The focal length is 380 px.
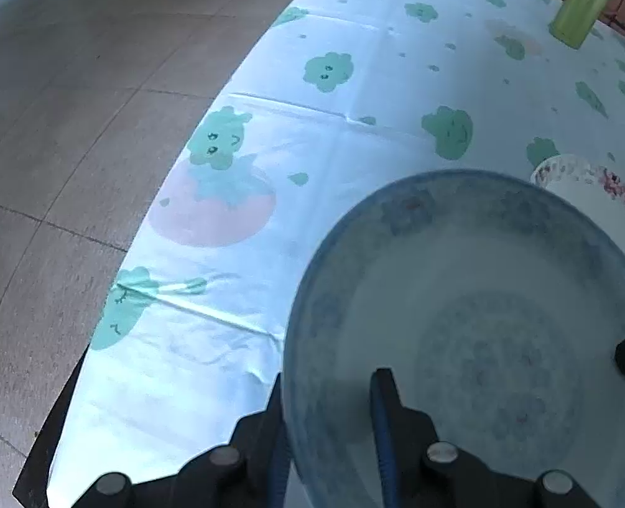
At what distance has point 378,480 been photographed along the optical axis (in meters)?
0.107

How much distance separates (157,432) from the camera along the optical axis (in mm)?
180

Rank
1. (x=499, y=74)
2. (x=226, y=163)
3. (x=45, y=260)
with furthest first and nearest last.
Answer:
(x=45, y=260) > (x=499, y=74) > (x=226, y=163)

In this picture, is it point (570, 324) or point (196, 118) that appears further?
point (196, 118)

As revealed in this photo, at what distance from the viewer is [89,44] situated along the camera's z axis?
5.905 feet

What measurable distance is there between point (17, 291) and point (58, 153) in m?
0.642

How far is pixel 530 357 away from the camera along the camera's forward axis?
13.8 centimetres

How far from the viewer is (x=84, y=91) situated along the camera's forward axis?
1562mm

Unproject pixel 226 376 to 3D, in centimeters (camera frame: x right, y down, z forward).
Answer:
(-4.8, 6.6, 19.7)

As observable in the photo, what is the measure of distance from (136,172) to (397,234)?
4.576ft

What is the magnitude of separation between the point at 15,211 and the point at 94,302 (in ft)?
2.153

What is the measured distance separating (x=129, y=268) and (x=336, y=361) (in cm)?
16.6

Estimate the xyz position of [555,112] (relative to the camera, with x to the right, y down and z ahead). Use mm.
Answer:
(256, -160, 330)

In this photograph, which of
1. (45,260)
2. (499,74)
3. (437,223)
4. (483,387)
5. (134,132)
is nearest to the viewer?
(483,387)

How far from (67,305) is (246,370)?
1164 mm

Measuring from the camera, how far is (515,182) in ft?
0.504

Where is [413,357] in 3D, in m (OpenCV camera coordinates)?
(0.037, 0.038, 0.134)

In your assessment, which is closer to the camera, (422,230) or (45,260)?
(422,230)

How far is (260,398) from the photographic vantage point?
192 millimetres

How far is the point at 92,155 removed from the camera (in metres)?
1.355

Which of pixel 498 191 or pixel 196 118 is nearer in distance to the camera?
pixel 498 191

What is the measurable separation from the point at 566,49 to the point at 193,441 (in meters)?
0.656

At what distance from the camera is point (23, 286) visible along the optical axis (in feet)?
3.547
